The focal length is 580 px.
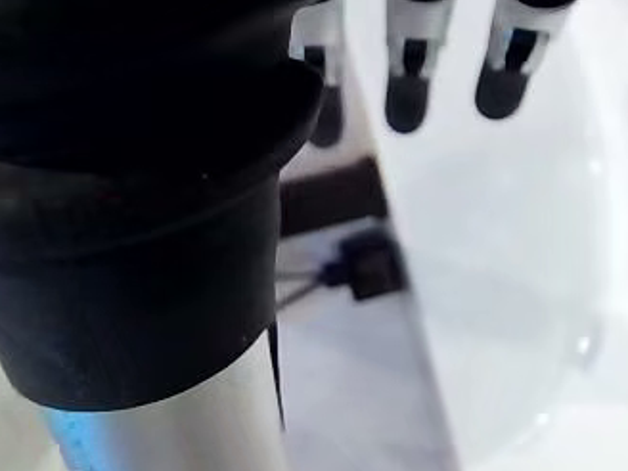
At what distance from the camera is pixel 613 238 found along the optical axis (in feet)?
1.037

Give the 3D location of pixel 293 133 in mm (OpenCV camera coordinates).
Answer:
(-2, -11, 65)

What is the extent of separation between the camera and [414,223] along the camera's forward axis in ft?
1.257

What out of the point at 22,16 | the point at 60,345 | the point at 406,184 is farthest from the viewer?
the point at 406,184

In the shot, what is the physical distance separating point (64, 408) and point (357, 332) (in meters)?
0.451

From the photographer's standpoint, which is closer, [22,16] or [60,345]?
[22,16]

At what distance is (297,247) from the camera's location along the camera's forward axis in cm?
49.6

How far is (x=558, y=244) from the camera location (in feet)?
1.188

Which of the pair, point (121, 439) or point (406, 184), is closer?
point (121, 439)

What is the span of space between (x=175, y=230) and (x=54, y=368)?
0.078ft

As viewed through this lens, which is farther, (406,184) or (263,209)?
(406,184)

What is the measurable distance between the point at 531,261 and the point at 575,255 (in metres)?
0.028

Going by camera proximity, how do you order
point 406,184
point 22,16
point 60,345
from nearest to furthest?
point 22,16 < point 60,345 < point 406,184

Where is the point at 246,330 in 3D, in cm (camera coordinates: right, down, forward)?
(-0.9, 1.2, 7.9)

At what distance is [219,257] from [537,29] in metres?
0.111

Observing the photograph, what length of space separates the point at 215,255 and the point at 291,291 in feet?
1.439

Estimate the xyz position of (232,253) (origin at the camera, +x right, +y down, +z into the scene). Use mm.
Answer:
(-9, 2, 70)

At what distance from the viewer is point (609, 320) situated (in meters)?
0.336

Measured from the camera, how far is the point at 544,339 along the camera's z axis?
38.5cm

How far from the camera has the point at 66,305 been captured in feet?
0.218

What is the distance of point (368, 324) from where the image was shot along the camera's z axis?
20.27 inches

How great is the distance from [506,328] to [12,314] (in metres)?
0.364

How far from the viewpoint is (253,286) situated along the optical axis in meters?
0.077
